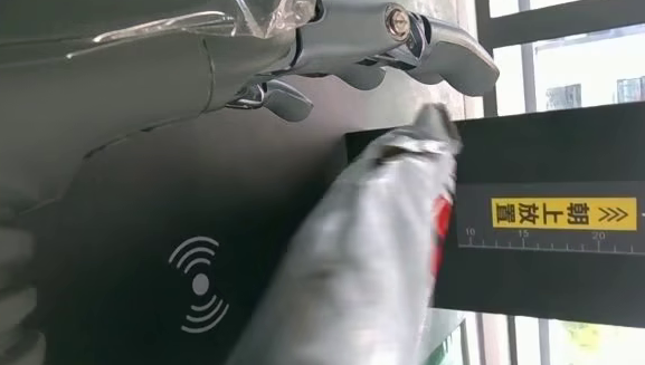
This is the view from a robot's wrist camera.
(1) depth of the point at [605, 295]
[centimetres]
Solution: Around 29.7 cm
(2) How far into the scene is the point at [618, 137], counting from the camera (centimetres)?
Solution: Around 28.0 cm
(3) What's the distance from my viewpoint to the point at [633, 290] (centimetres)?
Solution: Around 28.6 cm
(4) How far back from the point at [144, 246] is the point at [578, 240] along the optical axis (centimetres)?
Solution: Around 5.5 cm
